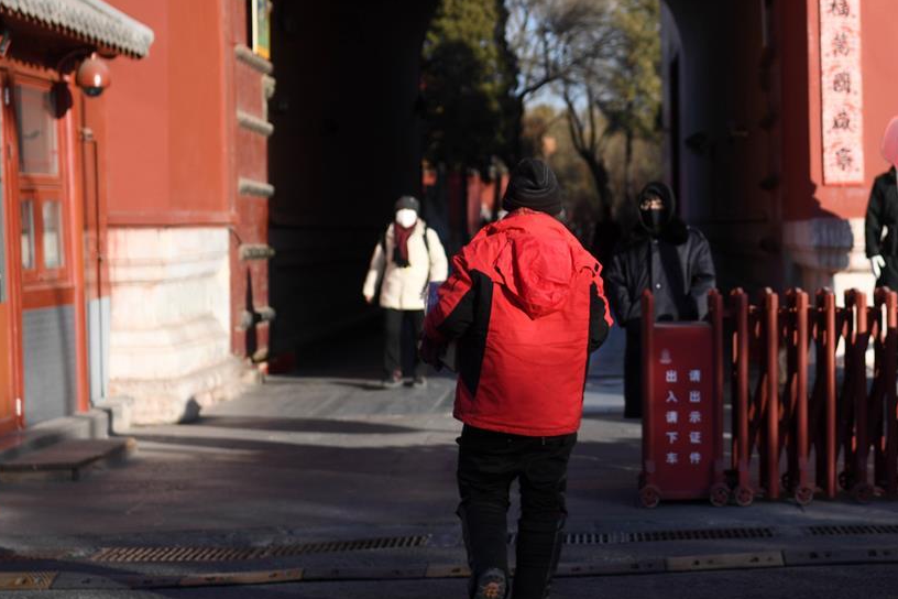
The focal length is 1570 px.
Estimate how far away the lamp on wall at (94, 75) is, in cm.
1025.0
